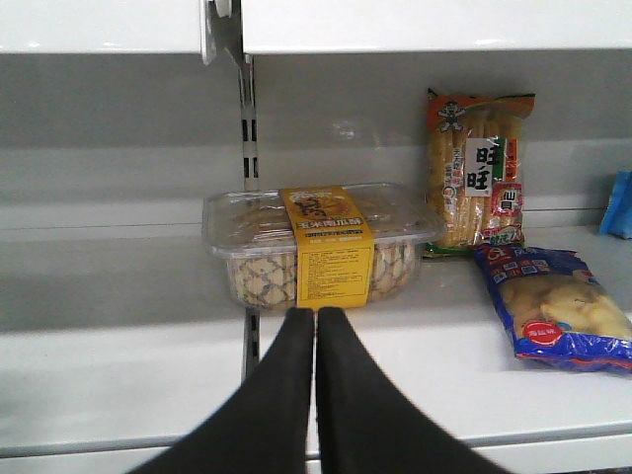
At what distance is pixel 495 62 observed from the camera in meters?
0.601

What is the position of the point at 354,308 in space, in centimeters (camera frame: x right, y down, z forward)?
(3.9, 9.0, 49.9)

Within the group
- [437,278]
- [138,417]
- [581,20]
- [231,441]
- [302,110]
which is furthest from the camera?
[302,110]

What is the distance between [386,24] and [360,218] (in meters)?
0.274

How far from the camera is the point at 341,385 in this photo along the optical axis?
8.1 cm

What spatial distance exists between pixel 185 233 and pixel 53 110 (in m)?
0.217

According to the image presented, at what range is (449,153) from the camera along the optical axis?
580 millimetres

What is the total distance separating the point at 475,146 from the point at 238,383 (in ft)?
1.248

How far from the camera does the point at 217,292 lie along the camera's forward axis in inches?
21.02

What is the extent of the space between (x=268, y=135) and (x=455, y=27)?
0.411m

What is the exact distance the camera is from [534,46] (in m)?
0.228

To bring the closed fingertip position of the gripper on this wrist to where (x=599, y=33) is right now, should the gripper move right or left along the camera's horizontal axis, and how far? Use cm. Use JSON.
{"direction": "right", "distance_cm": 13.3}

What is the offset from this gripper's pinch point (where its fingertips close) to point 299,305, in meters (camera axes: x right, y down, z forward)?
(-0.016, 0.053, 0.356)

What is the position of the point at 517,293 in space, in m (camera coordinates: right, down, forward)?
(0.195, 0.070, 0.473)

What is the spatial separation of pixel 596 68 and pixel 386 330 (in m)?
0.441

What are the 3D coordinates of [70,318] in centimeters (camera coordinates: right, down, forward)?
(-24.9, 9.8, 49.4)

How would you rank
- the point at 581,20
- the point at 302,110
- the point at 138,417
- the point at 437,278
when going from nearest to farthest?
the point at 581,20 < the point at 138,417 < the point at 437,278 < the point at 302,110

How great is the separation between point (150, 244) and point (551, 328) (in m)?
0.481

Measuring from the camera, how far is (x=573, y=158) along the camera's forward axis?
2.181 feet

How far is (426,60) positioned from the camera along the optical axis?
59.2 cm

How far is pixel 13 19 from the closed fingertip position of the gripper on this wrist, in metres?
0.216

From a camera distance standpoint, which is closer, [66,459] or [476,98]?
[66,459]

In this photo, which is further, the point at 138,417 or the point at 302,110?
the point at 302,110

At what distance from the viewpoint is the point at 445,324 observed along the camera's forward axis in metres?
0.475

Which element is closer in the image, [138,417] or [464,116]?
[138,417]

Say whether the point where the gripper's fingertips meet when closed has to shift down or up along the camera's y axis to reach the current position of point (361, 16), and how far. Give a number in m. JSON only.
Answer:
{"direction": "up", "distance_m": 0.122}

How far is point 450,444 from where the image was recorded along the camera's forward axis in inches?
2.51
